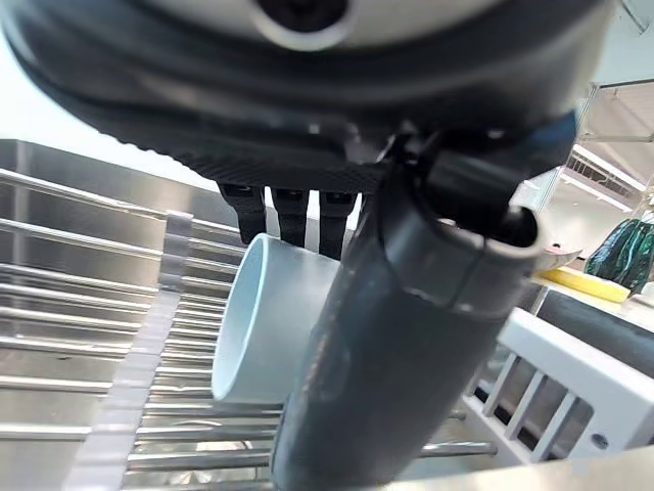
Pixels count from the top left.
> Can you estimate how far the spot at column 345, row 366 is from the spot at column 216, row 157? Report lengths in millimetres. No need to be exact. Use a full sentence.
The estimated distance from the spot at column 345, row 366 to the spot at column 216, row 157 is 53 millimetres.
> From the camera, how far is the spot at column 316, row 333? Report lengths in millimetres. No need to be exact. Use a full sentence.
The spot at column 316, row 333 is at a depth of 74 millimetres.
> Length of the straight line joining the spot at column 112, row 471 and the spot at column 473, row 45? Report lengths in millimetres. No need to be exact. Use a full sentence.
The vector from the spot at column 112, row 471 to the spot at column 473, row 45 has a length of 174 millimetres.
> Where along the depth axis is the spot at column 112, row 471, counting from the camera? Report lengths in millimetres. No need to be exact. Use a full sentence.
The spot at column 112, row 471 has a depth from the camera of 120 millimetres.
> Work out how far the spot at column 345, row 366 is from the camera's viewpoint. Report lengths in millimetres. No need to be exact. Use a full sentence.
The depth at the spot at column 345, row 366 is 64 millimetres.
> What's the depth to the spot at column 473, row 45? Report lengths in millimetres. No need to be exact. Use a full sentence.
The depth at the spot at column 473, row 45 is 42 millimetres.
